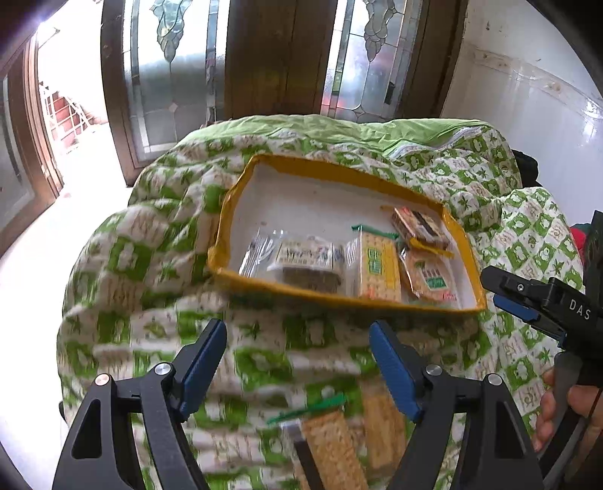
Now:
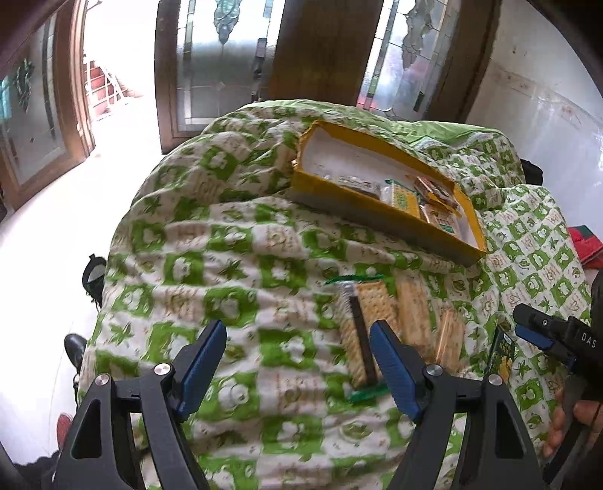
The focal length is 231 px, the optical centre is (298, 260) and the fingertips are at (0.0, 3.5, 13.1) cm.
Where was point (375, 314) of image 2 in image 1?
[329, 453]
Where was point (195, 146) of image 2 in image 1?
[100, 240]
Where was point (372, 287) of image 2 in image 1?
[325, 422]
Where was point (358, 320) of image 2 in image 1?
[307, 465]
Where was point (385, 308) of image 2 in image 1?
[343, 444]
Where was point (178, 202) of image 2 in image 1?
[98, 319]
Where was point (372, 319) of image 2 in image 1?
[326, 459]
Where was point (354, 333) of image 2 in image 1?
[303, 477]
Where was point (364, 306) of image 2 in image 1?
[315, 447]
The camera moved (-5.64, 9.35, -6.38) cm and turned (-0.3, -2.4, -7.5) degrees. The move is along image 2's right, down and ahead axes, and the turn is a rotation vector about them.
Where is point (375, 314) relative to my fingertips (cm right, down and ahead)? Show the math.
Match in image 1: (329, 453)
Lens distortion: too large to triangulate
Depth ≈ 18.5 cm
Right of the camera ≈ 6.6 cm
Down from the camera ≈ 4.6 cm
Offset = (right, down, depth) - fingertips = (6.6, 4.6, 18.5) - (0.0, 3.5, 13.1) = (6.6, 1.1, 5.4) cm
If I closed now, would that point be between the fingertips? no
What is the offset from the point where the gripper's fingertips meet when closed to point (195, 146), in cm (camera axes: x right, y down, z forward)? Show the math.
Match in image 1: (100, 240)
Lens distortion: too large to triangulate
Depth ≈ 23.6 cm
Right of the camera ≈ -12.5 cm
Down from the camera ≈ -13.9 cm
Offset = (right, down, depth) - fingertips = (-12.5, -13.9, 23.6) - (0.0, 3.5, 13.1) = (-12.5, -17.4, 10.5) cm
If I closed now, would that point be between the fingertips? no
